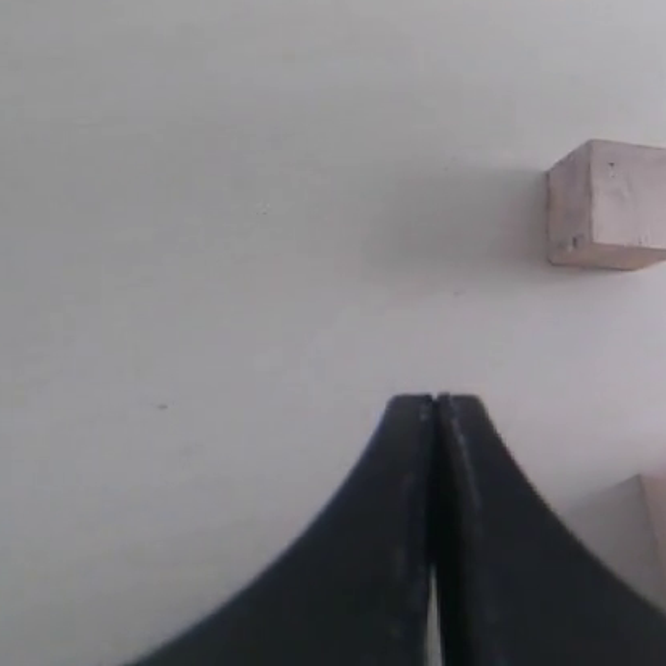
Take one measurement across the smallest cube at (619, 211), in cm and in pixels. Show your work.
Actual size: about 5.0 cm
Edge pixels: (619, 142), (619, 268)
Size in pixels = 268 - 142 = 126 px
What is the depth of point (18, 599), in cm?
24.1
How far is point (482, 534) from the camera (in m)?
0.079
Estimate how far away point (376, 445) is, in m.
0.098
